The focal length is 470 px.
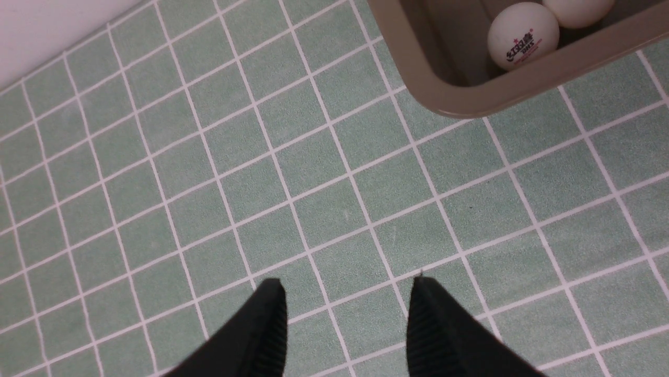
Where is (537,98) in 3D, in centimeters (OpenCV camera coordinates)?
(12.7, -6.0, 29.9)

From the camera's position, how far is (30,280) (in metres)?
0.391

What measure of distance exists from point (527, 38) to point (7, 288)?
438 millimetres

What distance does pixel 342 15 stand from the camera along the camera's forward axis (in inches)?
13.39

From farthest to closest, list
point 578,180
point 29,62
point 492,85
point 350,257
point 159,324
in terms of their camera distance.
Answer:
1. point 29,62
2. point 159,324
3. point 350,257
4. point 578,180
5. point 492,85

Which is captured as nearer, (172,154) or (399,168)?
(399,168)

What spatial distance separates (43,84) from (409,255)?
13.53 inches

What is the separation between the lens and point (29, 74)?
414 millimetres

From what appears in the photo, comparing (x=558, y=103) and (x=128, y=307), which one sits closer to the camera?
(x=558, y=103)

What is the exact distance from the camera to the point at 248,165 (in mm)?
349

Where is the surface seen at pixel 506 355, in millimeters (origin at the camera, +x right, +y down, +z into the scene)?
(29, 28, 82)

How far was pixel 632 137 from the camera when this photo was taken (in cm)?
28.2

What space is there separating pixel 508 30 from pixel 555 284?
0.501 ft

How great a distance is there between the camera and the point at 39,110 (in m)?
0.407

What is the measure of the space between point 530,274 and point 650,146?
102mm

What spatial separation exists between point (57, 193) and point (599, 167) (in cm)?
40.4

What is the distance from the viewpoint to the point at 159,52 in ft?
1.245

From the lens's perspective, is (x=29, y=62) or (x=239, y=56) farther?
(x=29, y=62)

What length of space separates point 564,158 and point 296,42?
0.657 ft

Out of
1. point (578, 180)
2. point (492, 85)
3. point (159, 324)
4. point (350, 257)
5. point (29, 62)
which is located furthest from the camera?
point (29, 62)

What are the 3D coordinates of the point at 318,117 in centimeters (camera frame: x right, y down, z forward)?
(-1.3, -5.5, 33.7)

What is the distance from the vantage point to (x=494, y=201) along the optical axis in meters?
0.300

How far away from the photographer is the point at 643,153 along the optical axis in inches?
11.02
